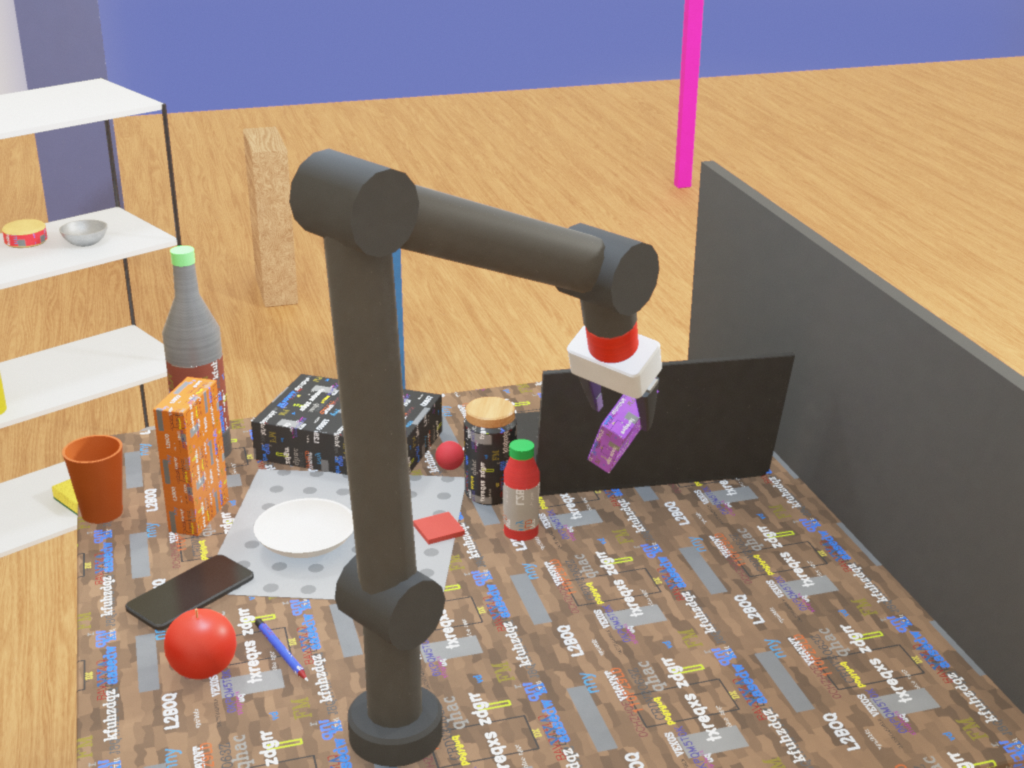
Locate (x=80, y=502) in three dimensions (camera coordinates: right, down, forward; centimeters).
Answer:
(-54.8, 15.0, 170.1)

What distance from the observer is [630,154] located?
5319 mm

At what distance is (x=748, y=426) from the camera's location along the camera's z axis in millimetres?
1762

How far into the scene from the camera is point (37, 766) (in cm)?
219.5

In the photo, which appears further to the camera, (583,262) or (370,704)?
(370,704)

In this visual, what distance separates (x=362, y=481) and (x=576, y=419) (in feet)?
1.831

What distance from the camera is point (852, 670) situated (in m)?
1.454

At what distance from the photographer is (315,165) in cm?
107.9

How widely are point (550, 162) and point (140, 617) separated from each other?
3.907 meters

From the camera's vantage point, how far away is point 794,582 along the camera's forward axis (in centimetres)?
160.2

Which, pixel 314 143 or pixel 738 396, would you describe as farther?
pixel 314 143

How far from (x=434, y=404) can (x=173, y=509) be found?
1.307 ft

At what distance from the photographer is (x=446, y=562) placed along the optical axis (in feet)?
5.364

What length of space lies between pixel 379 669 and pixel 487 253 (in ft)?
1.378

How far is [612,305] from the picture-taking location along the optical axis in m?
1.259

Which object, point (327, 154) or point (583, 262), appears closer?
point (327, 154)

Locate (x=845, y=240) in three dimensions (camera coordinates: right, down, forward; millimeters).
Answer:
(1106, -476, 4445)
